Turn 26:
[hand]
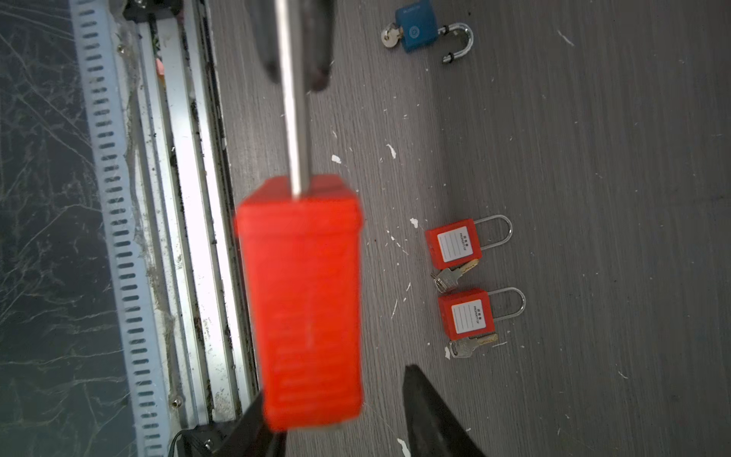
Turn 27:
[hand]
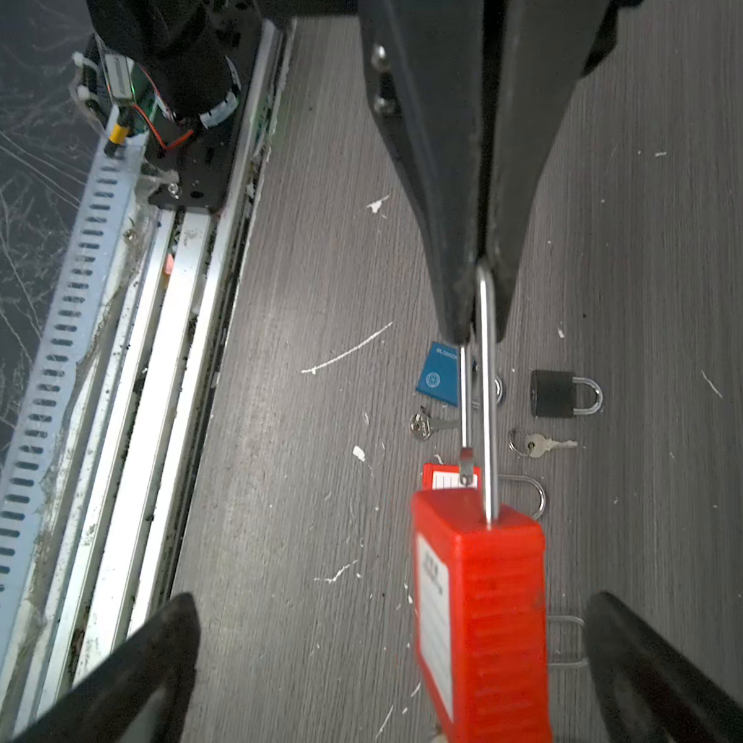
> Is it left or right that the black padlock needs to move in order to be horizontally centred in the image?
left
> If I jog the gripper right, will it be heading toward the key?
Yes
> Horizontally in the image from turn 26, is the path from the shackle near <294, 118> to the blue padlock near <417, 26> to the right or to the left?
right
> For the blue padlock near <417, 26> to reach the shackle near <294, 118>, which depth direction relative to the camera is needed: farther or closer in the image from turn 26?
closer
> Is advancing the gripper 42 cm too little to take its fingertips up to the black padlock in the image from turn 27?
No
